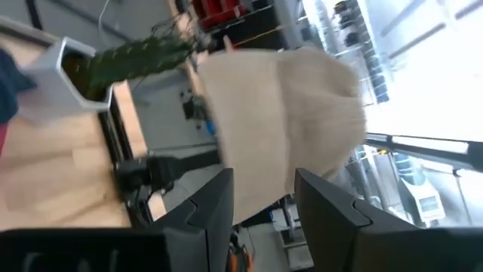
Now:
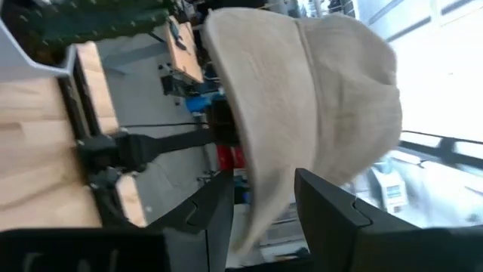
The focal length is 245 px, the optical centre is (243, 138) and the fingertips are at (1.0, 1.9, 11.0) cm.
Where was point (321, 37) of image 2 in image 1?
[291, 66]
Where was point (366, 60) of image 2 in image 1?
[328, 79]
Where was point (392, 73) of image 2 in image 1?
[352, 88]
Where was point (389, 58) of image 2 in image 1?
[349, 76]
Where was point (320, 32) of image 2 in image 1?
[290, 63]
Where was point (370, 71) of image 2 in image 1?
[332, 88]
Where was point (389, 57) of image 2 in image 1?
[349, 75]
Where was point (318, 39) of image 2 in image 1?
[289, 68]
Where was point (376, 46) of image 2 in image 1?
[338, 68]
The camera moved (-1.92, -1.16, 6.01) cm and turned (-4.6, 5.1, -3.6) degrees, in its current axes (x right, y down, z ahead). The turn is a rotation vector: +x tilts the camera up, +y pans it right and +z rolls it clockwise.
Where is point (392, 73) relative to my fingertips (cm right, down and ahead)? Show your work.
Match in image 1: (352, 88)
Lens distortion: small
Without the rotation = (352, 88) rotated by (4.6, -5.1, 3.6) degrees = (332, 76)
Disparity in x = 332 - 392 = -60 px
Pixels from centre = 332 - 243 = 89 px
Depth = (focal length × move right - pixels from centre × move ahead) / disparity = (245 × (-1.92) - 89 × 6.01) / (-60) = (-470.4 - 534.89) / (-60) = -1005.29 / (-60) = 16.8 cm
Right of the camera ≈ 10.4 cm
Down from the camera ≈ -4.5 cm
From the fingertips = (right, down, depth) - fingertips = (10.4, -4.5, 16.8) - (1.0, 1.9, 11.0) = (9.4, -6.4, 5.8) cm
Between the fingers? no
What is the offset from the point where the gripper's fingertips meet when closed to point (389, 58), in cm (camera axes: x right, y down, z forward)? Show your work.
Match in image 1: (349, 76)
Lens distortion: small
Without the rotation = (349, 76) rotated by (4.6, -5.1, 3.6) degrees = (330, 63)
Disparity in x = 330 - 389 = -59 px
Pixels from centre = 330 - 243 = 87 px
Depth = (focal length × move right - pixels from centre × move ahead) / disparity = (245 × (-1.92) - 87 × 6.01) / (-59) = (-470.4 - 522.87) / (-59) = -993.27 / (-59) = 16.8 cm
Right of the camera = (x - centre x) × depth / focal length = (389 - 243) × 16.8 / 245 = 10.0 cm
Down from the camera = (y - centre y) × depth / focal length = (58 - 138) × 16.8 / 245 = -5.5 cm
From the fingertips = (right, down, depth) - fingertips = (10.0, -5.5, 16.8) - (1.0, 1.9, 11.0) = (9.0, -7.4, 5.8) cm
Between the fingers? no
